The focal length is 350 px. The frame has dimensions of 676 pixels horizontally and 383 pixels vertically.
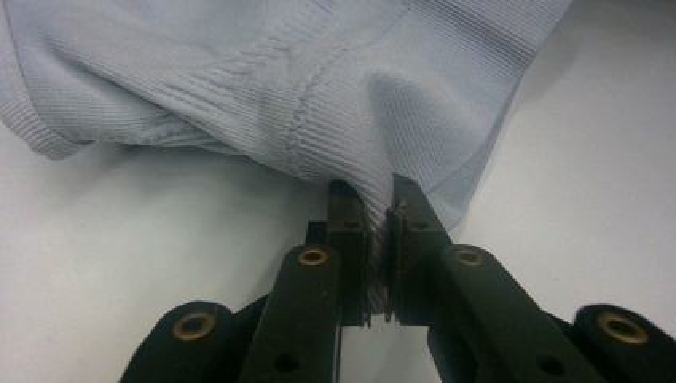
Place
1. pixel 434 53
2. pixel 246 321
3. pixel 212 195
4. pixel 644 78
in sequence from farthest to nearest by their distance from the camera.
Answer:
pixel 644 78 > pixel 212 195 > pixel 434 53 > pixel 246 321

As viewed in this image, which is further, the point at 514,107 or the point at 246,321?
the point at 514,107

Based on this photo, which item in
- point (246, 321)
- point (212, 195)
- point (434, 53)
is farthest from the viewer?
point (212, 195)

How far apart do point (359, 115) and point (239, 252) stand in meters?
0.070

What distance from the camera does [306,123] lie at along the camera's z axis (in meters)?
0.089

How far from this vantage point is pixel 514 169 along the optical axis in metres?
0.142

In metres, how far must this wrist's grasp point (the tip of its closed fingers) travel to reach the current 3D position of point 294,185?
0.037

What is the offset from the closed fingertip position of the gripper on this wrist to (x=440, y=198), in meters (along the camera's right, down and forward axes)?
(0.024, -0.005, 0.000)

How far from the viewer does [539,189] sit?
0.453 feet

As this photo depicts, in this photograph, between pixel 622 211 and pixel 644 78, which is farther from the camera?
pixel 644 78

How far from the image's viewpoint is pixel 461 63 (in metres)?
0.121

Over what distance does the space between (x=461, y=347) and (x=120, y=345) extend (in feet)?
0.367

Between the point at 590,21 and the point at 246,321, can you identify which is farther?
the point at 590,21

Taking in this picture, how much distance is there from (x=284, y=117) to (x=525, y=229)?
100 millimetres

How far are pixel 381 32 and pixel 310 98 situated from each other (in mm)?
43

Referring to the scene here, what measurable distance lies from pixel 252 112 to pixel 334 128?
23 millimetres

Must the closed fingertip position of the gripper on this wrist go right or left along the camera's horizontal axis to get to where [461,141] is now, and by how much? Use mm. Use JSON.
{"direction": "right", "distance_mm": 30}

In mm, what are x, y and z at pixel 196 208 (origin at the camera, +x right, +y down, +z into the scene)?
(-56, 6, 136)

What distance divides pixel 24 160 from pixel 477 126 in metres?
0.182

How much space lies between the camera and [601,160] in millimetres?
143

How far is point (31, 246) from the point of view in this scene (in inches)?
5.11

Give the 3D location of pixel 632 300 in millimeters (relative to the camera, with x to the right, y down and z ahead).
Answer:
(103, 38, 120)

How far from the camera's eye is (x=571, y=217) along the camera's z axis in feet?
0.436

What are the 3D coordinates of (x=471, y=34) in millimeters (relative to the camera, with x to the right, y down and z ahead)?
(47, -55, 121)

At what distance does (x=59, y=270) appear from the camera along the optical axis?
0.126 metres

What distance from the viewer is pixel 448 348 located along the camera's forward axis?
6.8cm

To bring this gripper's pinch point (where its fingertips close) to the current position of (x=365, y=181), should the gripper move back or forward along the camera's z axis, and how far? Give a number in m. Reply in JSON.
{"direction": "back", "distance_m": 0.023}
